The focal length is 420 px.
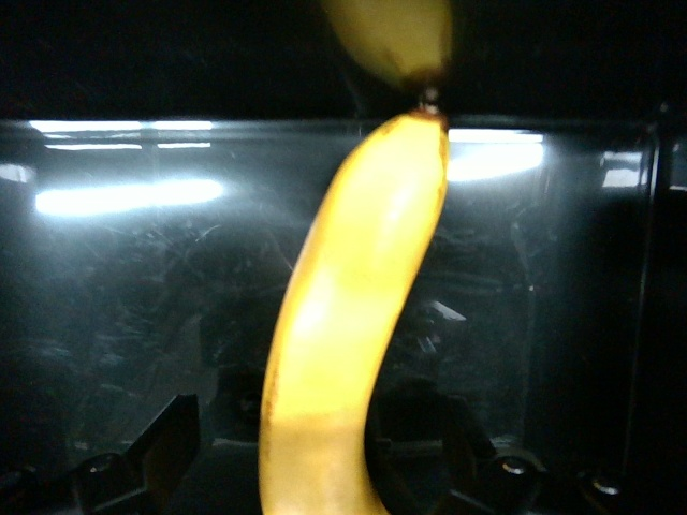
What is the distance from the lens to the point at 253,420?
0.17m

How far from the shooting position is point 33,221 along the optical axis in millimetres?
157

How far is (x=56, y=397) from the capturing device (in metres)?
0.17

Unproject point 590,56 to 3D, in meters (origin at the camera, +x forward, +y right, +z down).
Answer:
(0.105, 0.062, -0.052)

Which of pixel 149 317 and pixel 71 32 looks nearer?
pixel 71 32

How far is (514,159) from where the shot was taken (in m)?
0.15

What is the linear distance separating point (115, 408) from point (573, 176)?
19.9cm

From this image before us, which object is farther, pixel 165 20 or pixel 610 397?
pixel 610 397

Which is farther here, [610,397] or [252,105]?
[610,397]

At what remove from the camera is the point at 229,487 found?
0.17m

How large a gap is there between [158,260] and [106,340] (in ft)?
0.13

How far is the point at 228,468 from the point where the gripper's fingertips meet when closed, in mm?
45

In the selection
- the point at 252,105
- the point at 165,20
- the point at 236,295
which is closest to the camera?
the point at 165,20

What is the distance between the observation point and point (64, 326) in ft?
0.53

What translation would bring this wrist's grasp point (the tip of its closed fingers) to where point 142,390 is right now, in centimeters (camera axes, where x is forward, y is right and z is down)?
(0.1, -7.2, -1.1)

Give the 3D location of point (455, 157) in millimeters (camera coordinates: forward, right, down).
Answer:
(150, 39, -38)

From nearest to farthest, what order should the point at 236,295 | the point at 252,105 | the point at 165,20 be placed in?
the point at 165,20
the point at 252,105
the point at 236,295

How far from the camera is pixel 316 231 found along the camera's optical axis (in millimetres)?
126

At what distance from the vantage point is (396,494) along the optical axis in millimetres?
167

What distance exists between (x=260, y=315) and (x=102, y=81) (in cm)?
9.2

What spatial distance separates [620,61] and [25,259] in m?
0.21

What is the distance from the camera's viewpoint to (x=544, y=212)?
0.501ft

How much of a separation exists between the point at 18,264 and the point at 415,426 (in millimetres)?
167

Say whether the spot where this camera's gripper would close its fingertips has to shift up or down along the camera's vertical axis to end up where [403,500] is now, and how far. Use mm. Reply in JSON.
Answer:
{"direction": "down", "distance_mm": 35}

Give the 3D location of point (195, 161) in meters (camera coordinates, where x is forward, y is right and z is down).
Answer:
(0.153, -0.056, -0.037)

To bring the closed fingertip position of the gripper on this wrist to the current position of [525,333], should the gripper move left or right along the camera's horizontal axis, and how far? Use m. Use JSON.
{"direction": "right", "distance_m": 0.079}

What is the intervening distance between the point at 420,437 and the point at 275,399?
0.235 ft
